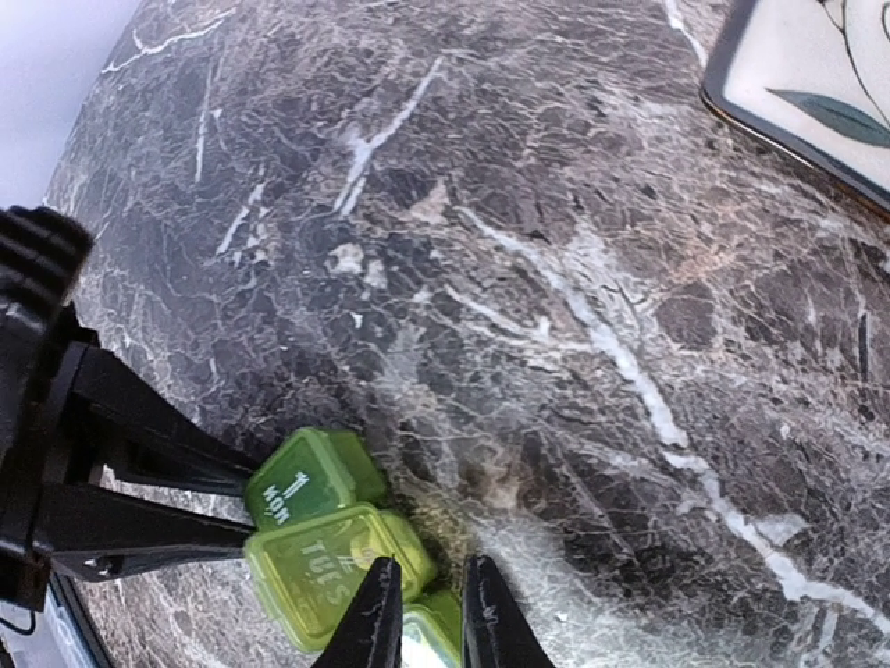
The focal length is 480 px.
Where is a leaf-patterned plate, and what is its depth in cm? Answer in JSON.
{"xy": [798, 68], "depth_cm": 8.5}
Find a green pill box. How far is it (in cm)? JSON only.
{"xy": [323, 472], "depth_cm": 12.7}
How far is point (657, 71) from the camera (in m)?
0.117
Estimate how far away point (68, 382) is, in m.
0.114
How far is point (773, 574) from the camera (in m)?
0.087
